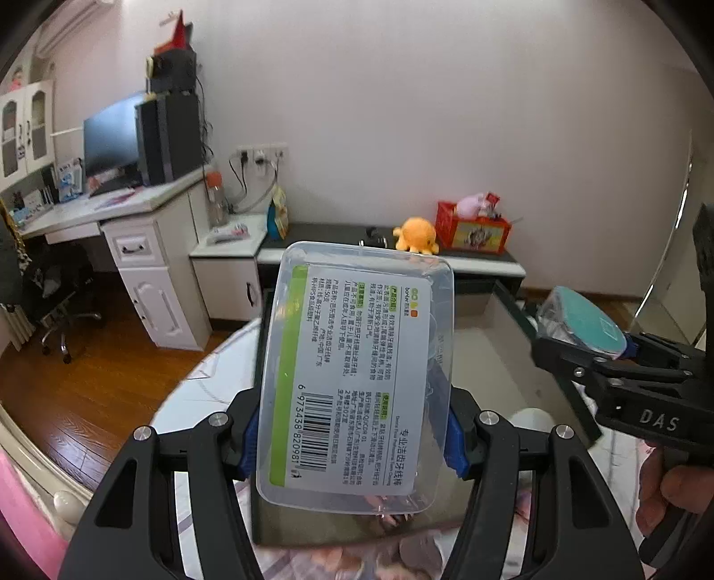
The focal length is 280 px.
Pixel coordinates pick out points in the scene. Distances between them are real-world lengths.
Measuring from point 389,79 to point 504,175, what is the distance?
0.746m

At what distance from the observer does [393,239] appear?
46.62 inches

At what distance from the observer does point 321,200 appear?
1.266m

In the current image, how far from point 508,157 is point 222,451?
60.69 inches

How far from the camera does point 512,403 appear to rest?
23.3 cm

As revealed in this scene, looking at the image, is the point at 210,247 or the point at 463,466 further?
the point at 210,247

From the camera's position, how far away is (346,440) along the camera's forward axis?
0.074 metres

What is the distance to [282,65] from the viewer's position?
0.863 metres

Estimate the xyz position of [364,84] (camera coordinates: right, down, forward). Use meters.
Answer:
(0.062, -0.909, 0.938)

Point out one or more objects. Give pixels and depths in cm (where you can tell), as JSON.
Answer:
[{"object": "dark-rimmed open tray", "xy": [500, 351], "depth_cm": 29.1}, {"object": "oval case", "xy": [580, 326], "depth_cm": 11.4}, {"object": "clear rectangular plastic box", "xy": [357, 375]}]

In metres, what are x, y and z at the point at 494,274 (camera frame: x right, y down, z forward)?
(0.621, -0.083, 1.073)

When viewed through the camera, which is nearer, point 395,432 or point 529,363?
point 395,432

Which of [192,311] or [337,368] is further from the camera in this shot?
[192,311]

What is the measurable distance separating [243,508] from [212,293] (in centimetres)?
111.5

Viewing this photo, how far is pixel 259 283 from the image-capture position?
1.090m

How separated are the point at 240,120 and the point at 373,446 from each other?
1.355 metres

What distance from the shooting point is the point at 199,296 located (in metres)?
1.113

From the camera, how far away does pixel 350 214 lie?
1.313 m
